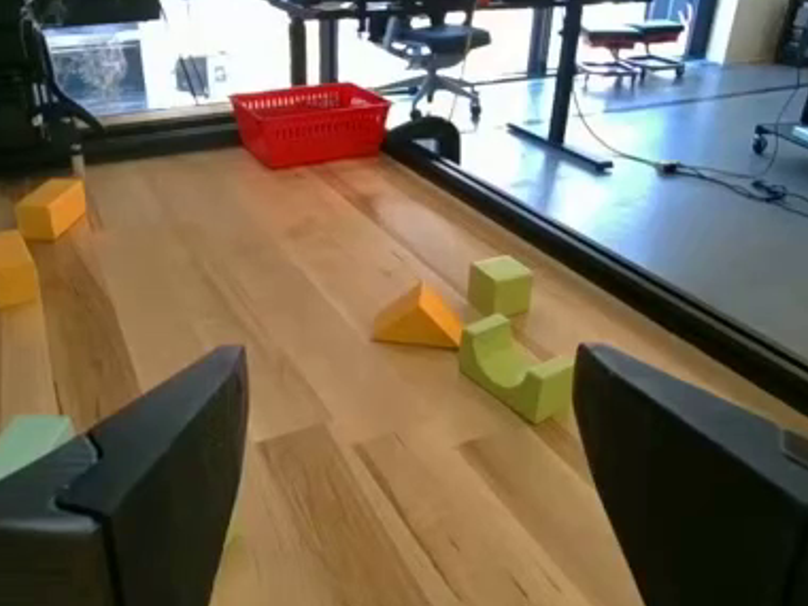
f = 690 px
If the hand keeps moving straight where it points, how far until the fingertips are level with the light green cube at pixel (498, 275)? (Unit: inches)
12.6 inches
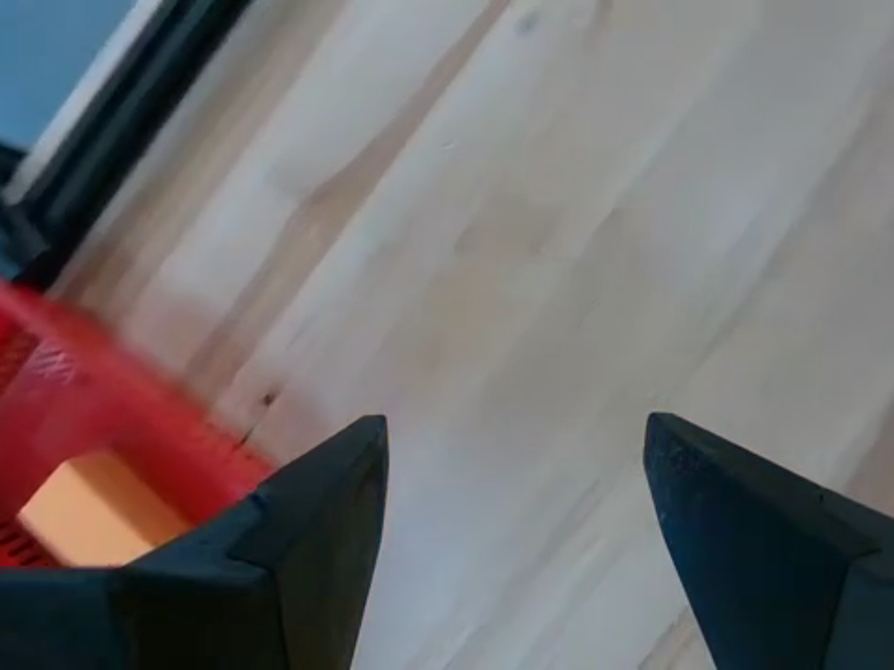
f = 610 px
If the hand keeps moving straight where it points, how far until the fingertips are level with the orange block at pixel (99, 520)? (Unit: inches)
4.0 inches
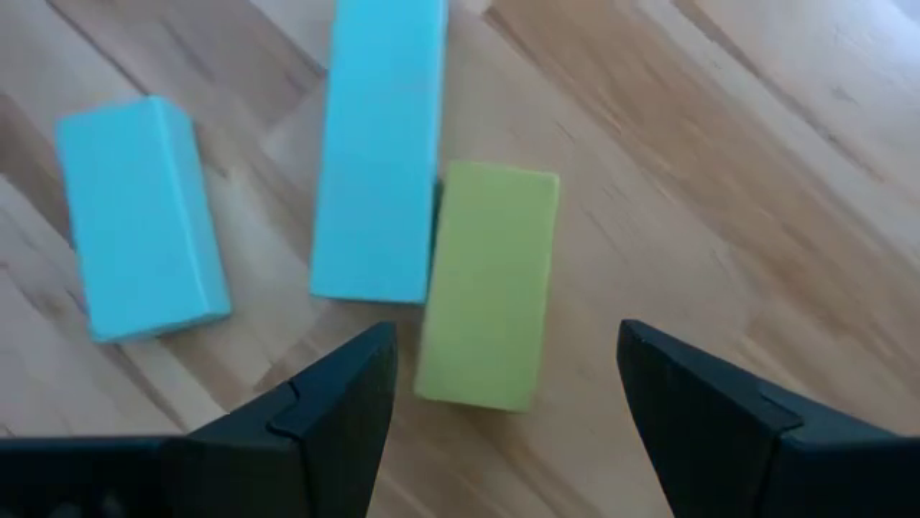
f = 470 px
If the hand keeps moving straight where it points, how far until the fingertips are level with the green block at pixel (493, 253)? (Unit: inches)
0.7 inches
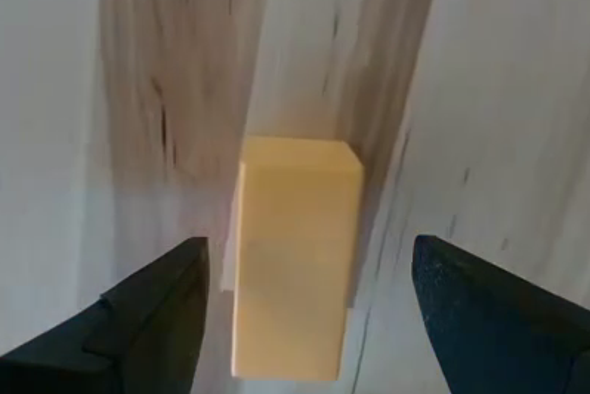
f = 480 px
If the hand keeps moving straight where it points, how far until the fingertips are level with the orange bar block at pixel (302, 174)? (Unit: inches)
0.3 inches
